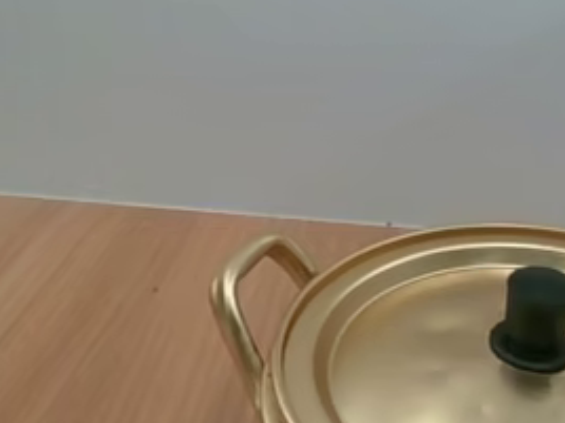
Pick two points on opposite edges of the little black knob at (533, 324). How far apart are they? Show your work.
Actual span ≈ 3.1 cm
Edges: (528, 370), (541, 268)
Span in pixels = sqrt((541 - 528)^2 + (370 - 268)^2) = 103 px
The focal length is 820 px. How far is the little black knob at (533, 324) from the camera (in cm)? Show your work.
Depth = focal length * actual span / span in pixels = 820 * 3.1 / 103 = 24.7 cm
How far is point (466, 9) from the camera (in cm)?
43.4
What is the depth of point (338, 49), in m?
0.449
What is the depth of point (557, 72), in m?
0.450
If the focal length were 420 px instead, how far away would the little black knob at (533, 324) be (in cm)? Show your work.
Depth = focal length * actual span / span in pixels = 420 * 3.1 / 103 = 12.6 cm
